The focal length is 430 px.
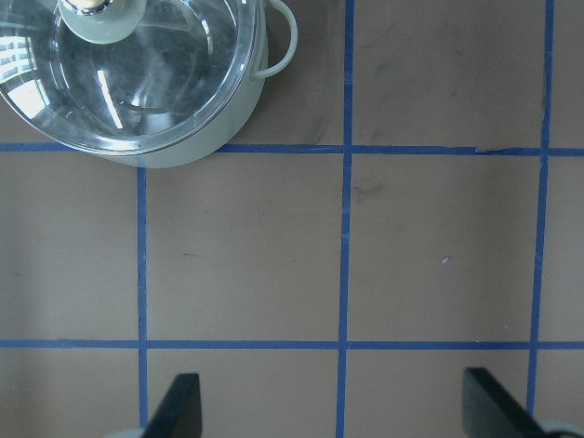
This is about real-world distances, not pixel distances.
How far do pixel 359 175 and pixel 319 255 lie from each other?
107 millimetres

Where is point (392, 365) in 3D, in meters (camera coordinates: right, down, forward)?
(0.124, 0.180, 0.527)

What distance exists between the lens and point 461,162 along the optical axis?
0.51m

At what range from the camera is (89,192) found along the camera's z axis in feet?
1.68

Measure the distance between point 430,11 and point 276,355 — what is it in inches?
17.54

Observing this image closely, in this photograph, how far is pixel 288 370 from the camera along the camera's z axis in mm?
528

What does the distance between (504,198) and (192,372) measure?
0.43 m

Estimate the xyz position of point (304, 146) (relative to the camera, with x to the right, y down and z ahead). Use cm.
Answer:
(1.5, -8.5, 50.6)

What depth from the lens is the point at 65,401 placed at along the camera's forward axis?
533mm

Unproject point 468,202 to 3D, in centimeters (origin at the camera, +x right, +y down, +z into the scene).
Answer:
(21.1, -2.0, 51.0)

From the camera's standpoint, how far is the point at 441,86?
0.50m

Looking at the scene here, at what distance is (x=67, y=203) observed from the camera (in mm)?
512

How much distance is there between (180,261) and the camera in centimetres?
51.8

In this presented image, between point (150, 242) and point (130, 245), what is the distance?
0.94 inches

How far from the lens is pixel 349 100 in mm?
501

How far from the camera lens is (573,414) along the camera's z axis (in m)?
0.53

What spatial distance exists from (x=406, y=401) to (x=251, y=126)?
0.39 metres

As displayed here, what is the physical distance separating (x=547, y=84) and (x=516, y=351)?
0.33 m
